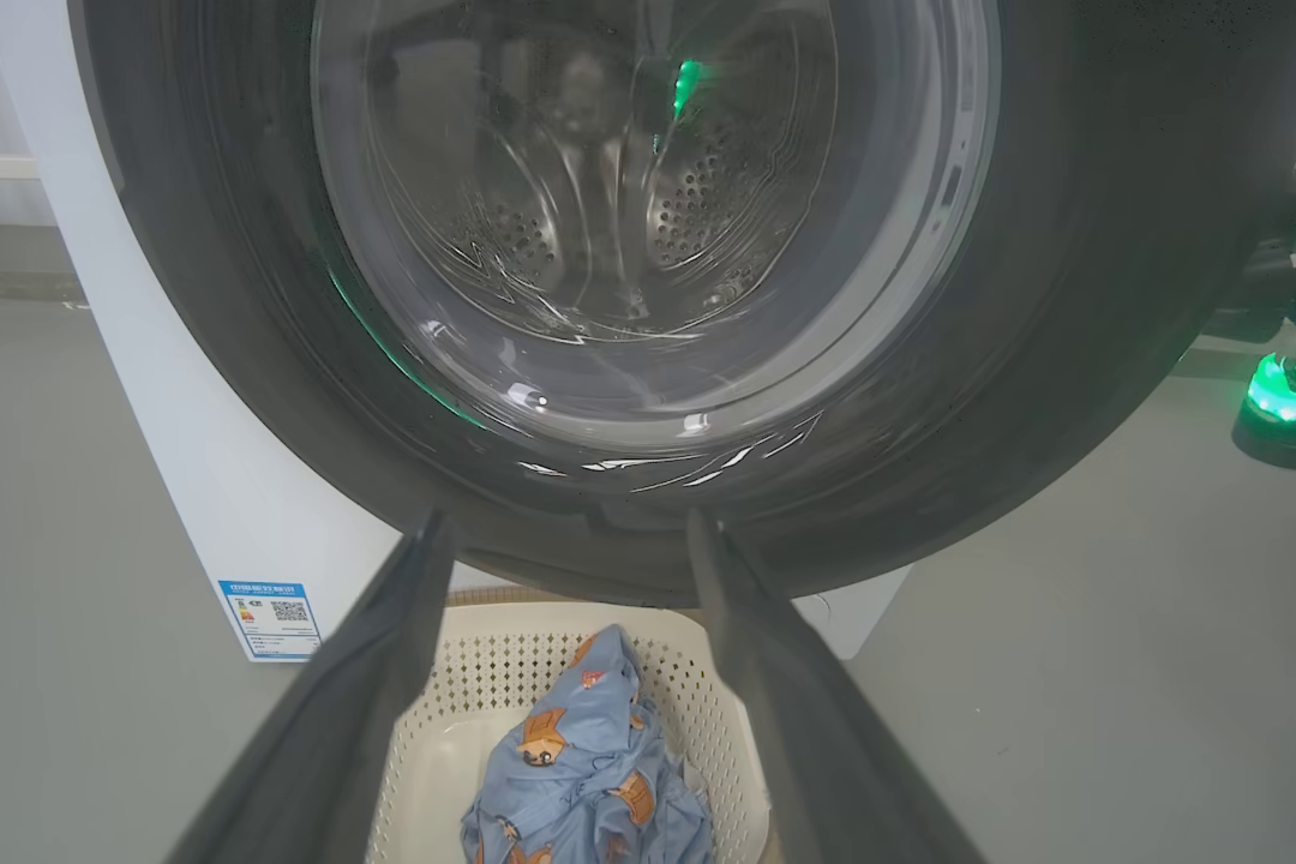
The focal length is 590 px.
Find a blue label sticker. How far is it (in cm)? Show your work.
Position in the image: (271, 610)
Edge pixels: (234, 620), (315, 620)
Apparent size = 315 − 234 = 81 px
Actual size ≈ 6.6 cm
Distance from the camera = focal length × actual size ÷ apparent size = 590 × 6.6 ÷ 81 = 48.1 cm
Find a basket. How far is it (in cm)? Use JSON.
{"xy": [507, 643], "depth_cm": 48.3}
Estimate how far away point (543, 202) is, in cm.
34.9
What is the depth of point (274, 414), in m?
0.334
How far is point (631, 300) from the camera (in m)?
0.381
